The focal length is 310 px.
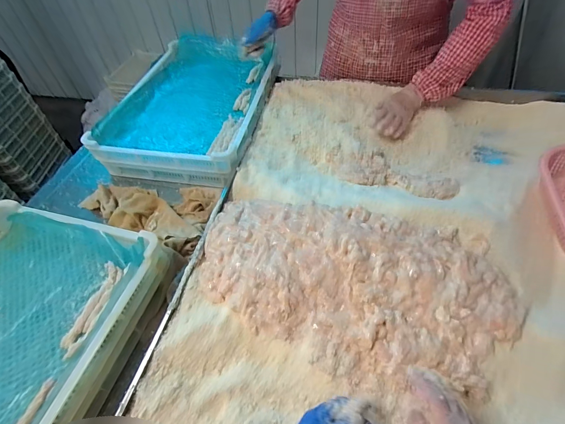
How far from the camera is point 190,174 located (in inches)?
32.21

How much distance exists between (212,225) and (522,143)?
0.891 metres

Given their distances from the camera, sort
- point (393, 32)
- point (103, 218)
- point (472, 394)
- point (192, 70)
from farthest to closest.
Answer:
point (192, 70), point (393, 32), point (103, 218), point (472, 394)

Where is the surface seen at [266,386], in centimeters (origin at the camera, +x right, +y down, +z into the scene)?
(-2.4, 26.5, 47.8)

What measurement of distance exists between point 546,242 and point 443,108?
468mm

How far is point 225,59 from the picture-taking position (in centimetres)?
109.6

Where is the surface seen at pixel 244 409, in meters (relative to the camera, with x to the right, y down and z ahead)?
(-0.056, 0.291, 0.464)

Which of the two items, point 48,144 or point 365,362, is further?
point 48,144

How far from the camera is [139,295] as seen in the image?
56.4cm

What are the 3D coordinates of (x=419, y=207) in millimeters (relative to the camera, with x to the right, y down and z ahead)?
(268, -9, 617)

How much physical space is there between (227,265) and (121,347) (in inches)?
8.80

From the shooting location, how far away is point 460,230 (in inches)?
23.60

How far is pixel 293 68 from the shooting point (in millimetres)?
2107

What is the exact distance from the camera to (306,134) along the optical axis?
0.841 metres

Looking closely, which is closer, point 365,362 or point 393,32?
point 365,362

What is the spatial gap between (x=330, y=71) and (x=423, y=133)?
0.380 m

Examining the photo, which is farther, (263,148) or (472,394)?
(263,148)

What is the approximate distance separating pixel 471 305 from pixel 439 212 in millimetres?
182

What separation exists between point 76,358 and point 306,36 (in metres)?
2.027

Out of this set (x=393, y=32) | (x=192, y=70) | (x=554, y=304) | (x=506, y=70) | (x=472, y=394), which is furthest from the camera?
(x=506, y=70)

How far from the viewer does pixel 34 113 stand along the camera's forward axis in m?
1.640

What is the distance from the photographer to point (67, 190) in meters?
0.836

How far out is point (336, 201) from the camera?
63.2cm
